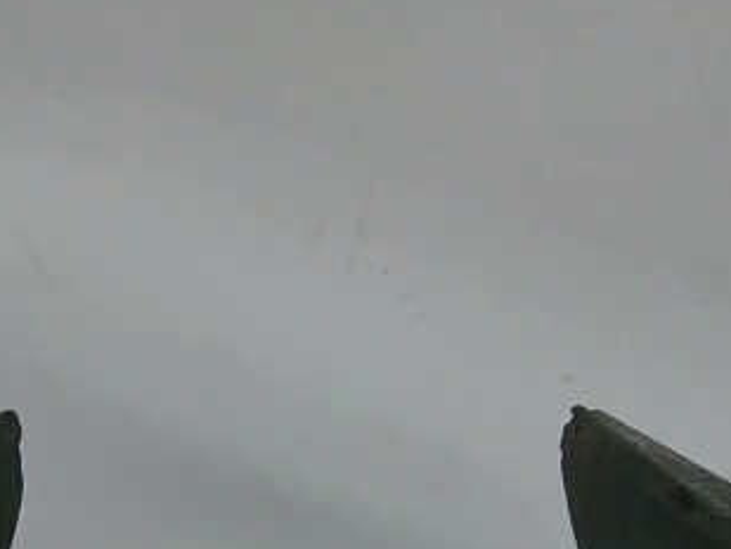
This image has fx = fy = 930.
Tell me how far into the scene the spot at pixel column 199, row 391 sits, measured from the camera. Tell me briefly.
Somewhere near 48.3 centimetres.
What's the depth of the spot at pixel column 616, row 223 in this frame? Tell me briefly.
About 40.6 centimetres from the camera.
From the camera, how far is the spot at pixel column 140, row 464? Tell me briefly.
About 50.1 centimetres from the camera.
